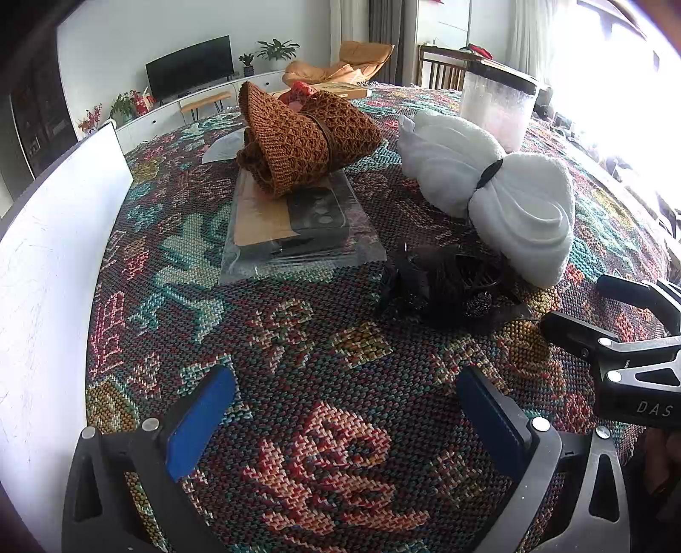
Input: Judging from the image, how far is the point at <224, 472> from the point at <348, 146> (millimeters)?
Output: 211
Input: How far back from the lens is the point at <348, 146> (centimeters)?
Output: 17.2
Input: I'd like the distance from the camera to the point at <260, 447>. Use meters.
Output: 0.092
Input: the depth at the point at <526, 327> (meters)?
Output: 0.124
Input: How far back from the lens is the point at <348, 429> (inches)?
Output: 3.9
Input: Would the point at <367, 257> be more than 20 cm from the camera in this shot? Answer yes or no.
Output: No.
